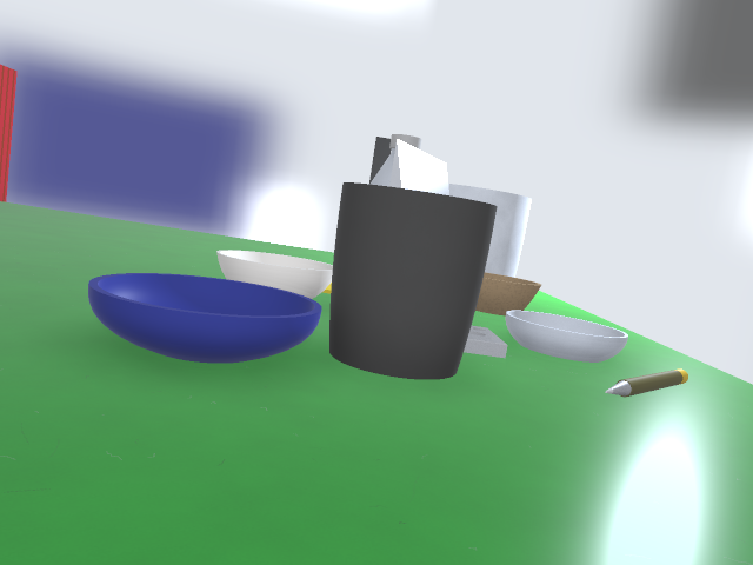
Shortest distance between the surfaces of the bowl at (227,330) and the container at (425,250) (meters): 0.009 meters
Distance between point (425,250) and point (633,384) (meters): 0.167 meters
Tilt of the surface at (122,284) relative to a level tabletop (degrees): 83 degrees
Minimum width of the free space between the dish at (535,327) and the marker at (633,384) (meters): 0.041 meters
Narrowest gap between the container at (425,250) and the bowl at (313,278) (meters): 0.092 meters
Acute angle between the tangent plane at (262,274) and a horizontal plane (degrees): 67 degrees
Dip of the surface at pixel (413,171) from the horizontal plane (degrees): 74 degrees
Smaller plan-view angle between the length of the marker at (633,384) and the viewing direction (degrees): 46 degrees
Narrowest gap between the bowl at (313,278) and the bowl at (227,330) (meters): 0.083 meters
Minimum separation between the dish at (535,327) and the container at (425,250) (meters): 0.100 meters
